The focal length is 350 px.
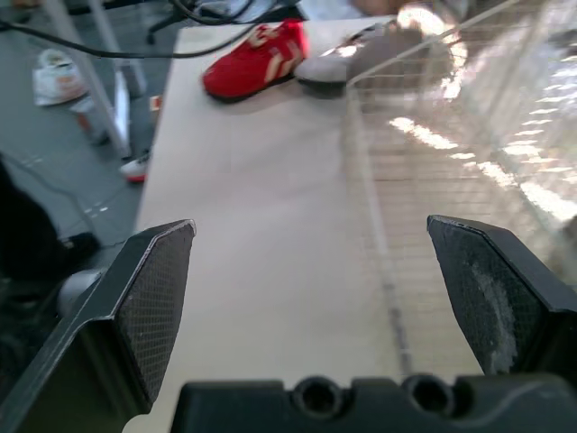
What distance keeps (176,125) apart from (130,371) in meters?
0.42

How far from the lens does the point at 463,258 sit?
0.08 m

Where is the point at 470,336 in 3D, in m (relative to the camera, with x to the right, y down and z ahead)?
(0.042, 0.028, 0.079)

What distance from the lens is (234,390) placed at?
1.93 inches

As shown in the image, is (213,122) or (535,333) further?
(213,122)

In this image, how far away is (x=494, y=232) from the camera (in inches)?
3.01

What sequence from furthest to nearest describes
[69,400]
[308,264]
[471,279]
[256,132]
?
[256,132]
[308,264]
[471,279]
[69,400]

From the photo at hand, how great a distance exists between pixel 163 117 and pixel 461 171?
368mm

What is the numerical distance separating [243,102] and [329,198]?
20.5 cm

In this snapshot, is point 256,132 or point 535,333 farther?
point 256,132

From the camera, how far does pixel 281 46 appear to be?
460 millimetres

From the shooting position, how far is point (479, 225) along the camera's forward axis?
0.267 ft

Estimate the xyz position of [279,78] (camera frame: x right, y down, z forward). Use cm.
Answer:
(-1.1, -18.8, 48.2)

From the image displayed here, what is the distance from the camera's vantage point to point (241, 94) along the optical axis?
1.500 feet

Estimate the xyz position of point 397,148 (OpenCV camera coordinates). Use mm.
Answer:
(121, -73, 383)

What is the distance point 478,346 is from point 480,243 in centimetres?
2.3

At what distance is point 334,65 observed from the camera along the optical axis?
1.442 ft

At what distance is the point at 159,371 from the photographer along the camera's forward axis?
2.87 inches

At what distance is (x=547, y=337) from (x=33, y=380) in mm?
84

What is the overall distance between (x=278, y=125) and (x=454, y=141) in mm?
205

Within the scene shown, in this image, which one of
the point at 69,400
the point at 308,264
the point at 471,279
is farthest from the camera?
the point at 308,264

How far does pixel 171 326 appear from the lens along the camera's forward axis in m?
0.08

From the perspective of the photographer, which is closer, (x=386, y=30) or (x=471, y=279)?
(x=471, y=279)
